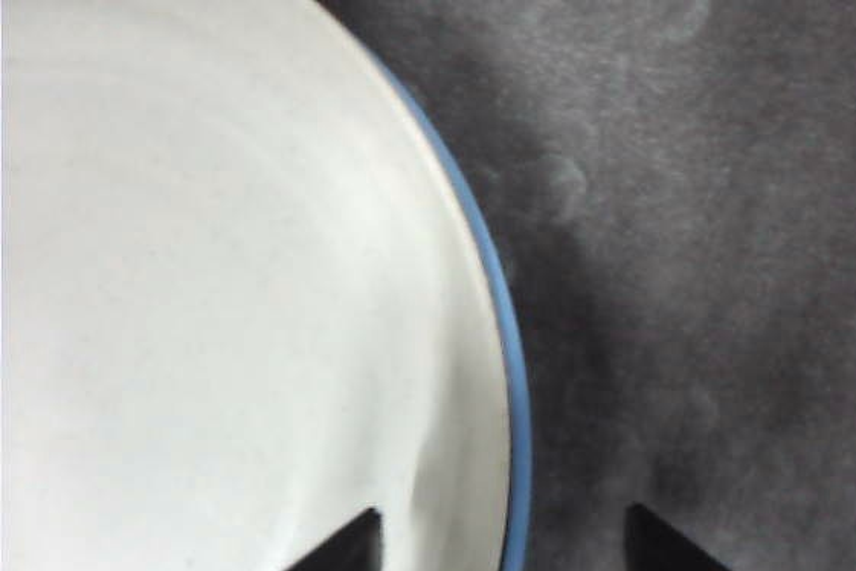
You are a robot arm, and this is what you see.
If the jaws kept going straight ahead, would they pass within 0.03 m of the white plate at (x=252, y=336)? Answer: No.
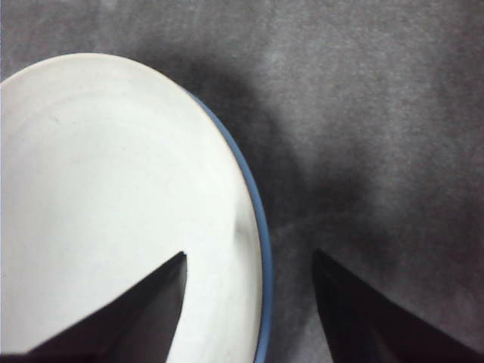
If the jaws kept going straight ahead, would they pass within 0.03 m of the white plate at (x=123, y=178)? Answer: No.
